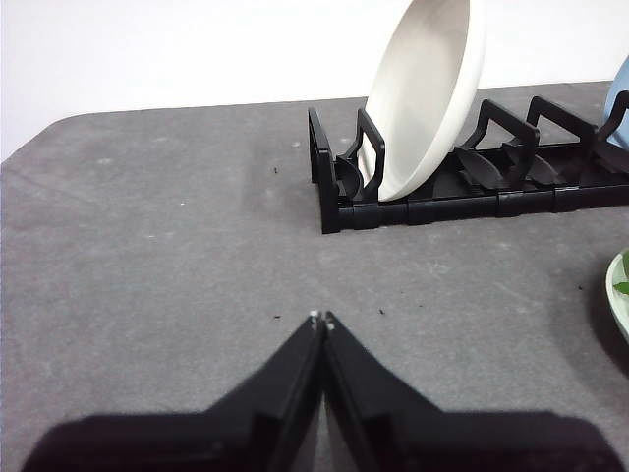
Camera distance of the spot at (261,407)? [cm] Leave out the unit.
7.9
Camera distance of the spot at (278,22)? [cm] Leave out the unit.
68.7
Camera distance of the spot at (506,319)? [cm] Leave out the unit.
29.8
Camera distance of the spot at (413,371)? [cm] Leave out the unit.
26.4
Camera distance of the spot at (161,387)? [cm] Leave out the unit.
25.9
